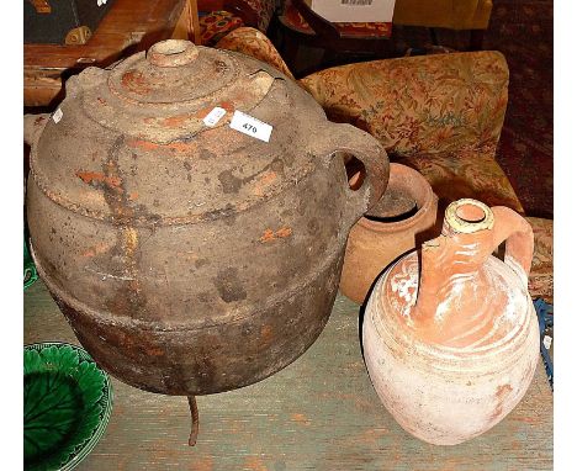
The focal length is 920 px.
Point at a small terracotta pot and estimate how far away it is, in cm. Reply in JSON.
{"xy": [456, 328], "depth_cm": 111.6}
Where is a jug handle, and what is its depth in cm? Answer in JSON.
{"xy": [363, 154], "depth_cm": 113.8}
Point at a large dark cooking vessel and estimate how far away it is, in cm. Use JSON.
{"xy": [194, 216], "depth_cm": 104.8}
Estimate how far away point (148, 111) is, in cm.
108.2
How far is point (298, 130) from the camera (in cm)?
112.5
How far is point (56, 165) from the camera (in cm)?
110.8
